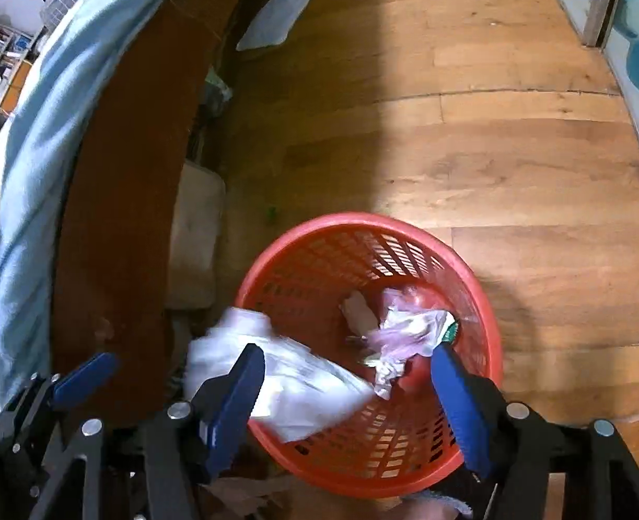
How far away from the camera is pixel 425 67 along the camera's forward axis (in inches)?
20.94

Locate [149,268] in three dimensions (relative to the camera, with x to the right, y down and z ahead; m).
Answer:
(-0.178, 0.007, 0.302)

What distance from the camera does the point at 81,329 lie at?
8.80 inches

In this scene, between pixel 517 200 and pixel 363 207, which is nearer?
pixel 517 200

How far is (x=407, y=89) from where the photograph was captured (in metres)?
0.543

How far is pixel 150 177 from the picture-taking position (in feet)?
0.974

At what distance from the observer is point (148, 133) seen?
0.287 metres

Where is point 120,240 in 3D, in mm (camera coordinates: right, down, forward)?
(-193, -19, 267)

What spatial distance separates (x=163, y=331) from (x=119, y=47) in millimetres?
303

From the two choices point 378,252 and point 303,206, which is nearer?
point 378,252

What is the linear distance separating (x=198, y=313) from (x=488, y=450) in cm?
71.8

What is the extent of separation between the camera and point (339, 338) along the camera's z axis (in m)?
0.503

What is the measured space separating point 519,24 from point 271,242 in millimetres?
722

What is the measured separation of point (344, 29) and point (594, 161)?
62.2 centimetres

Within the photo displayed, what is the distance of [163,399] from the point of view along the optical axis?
1.023 feet

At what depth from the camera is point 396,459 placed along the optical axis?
29.6 cm

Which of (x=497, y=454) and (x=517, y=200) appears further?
(x=517, y=200)
